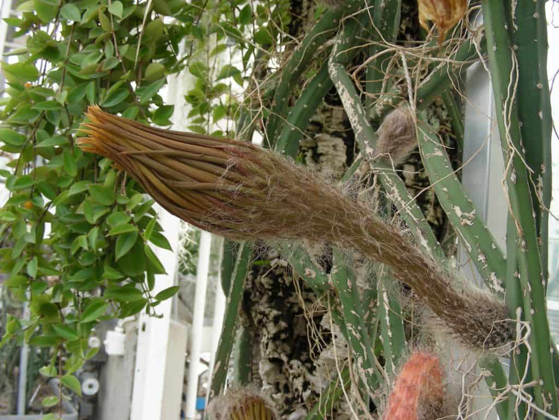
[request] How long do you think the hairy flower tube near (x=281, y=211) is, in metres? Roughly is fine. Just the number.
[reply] 0.25
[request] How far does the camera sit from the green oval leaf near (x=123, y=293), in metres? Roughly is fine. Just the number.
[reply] 0.62
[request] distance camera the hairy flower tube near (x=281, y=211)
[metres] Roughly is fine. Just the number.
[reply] 0.44
